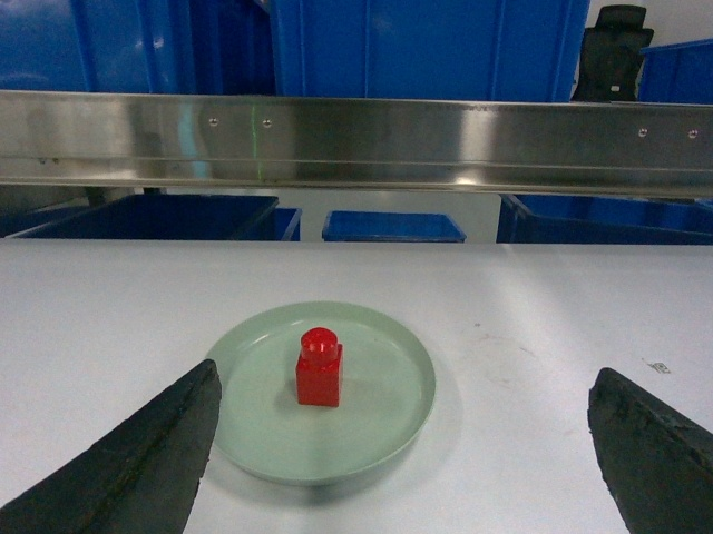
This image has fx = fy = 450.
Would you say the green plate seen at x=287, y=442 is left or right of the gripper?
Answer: Left
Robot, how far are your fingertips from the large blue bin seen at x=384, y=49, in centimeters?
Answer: 43.1 cm
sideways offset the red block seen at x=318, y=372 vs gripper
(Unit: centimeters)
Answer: 4.2 cm left
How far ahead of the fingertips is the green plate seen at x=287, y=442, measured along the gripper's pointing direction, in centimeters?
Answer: 13.1 cm
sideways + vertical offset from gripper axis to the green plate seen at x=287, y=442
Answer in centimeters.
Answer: 6.1 cm left; 18.1 cm down
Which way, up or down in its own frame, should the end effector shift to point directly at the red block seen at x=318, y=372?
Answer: Down
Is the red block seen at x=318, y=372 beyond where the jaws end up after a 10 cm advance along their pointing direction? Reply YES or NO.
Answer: YES
